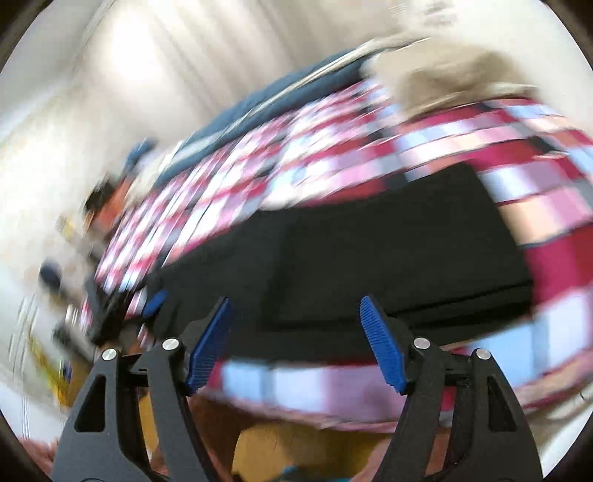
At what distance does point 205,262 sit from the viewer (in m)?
0.358

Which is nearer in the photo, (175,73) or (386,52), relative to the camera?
(386,52)

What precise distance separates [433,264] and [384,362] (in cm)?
14.4

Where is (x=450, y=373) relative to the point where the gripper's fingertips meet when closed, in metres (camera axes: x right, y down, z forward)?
(0.055, 0.012, -0.071)

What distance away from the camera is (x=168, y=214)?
70.9 centimetres

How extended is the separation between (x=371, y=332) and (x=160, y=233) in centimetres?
71.0

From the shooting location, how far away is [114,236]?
109.6cm

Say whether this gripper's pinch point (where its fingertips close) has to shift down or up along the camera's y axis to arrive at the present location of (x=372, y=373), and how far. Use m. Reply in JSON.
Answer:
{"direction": "down", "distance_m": 0.075}

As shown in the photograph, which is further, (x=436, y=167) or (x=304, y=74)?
(x=304, y=74)

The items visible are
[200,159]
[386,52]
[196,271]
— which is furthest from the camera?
[200,159]

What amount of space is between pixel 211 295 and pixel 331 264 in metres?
0.179

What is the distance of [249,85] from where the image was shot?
1.426 metres

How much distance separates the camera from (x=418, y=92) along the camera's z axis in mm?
345

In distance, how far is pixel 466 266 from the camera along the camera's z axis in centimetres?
16.3

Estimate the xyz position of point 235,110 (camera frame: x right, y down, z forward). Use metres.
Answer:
(-0.340, -0.715, 1.084)

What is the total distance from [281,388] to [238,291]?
0.138 metres

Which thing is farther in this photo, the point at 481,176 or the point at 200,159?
the point at 200,159

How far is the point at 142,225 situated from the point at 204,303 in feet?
2.535

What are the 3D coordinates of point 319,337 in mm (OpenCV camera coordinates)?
(21, 92, 202)

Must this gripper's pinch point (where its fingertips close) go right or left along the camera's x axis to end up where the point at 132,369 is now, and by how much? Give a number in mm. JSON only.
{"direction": "left", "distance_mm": 66}

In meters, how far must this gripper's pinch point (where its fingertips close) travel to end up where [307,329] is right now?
0.098

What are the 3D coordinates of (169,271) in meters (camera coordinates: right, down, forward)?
(-0.245, 0.060, 0.388)

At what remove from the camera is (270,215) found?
1.159ft

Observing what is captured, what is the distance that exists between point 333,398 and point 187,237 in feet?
1.541

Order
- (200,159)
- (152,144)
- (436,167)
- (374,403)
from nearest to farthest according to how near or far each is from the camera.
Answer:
1. (374,403)
2. (436,167)
3. (200,159)
4. (152,144)

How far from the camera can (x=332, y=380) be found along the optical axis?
174mm

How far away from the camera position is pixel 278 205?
1.294 feet
